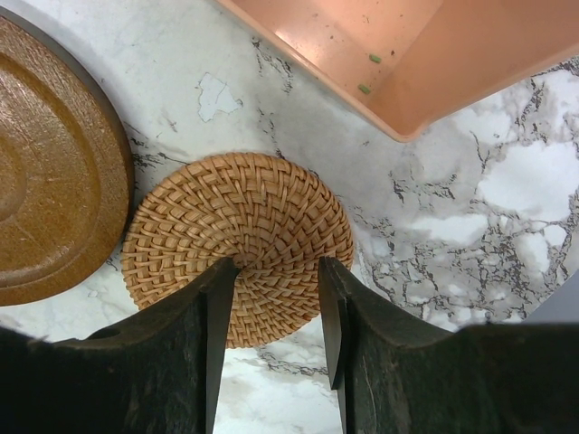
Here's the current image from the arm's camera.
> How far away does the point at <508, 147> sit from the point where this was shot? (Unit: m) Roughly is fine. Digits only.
0.16
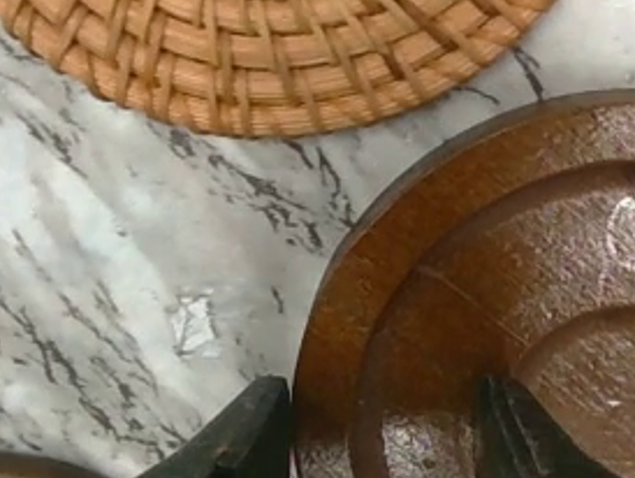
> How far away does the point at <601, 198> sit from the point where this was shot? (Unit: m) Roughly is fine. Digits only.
0.13
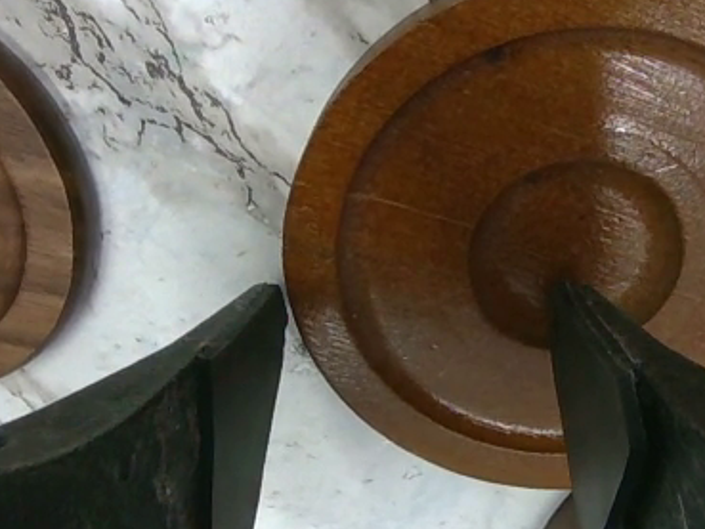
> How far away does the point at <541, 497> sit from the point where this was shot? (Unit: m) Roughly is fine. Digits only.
0.18
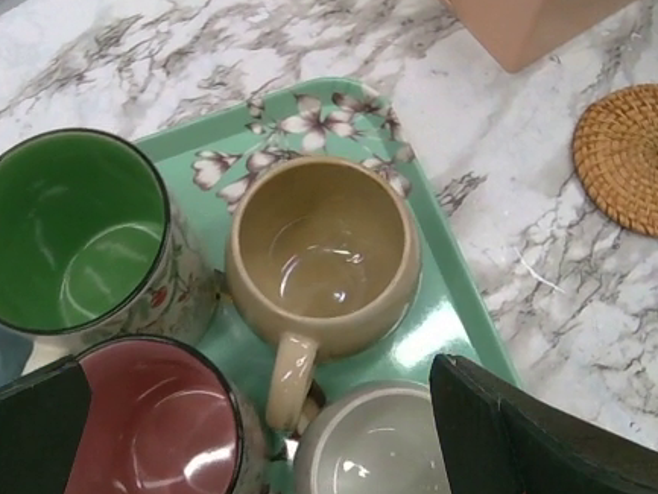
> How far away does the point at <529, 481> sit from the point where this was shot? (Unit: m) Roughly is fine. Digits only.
0.09
